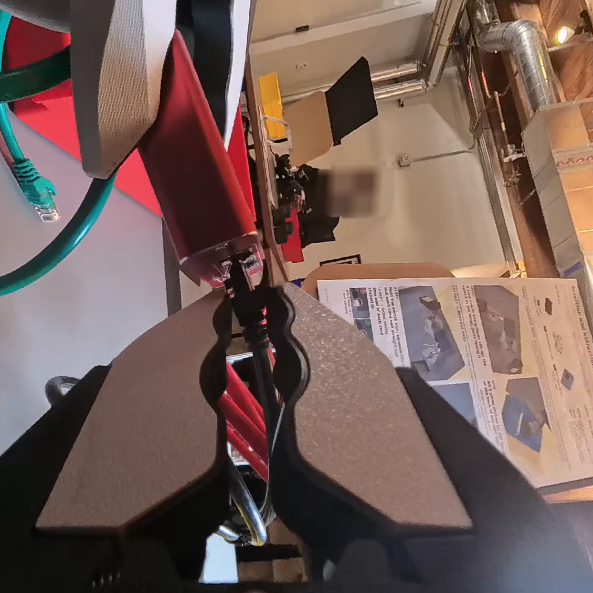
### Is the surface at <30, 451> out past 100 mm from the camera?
nope

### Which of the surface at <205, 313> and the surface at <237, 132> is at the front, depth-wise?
the surface at <205, 313>

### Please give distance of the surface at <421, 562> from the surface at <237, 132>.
roughly 529 mm

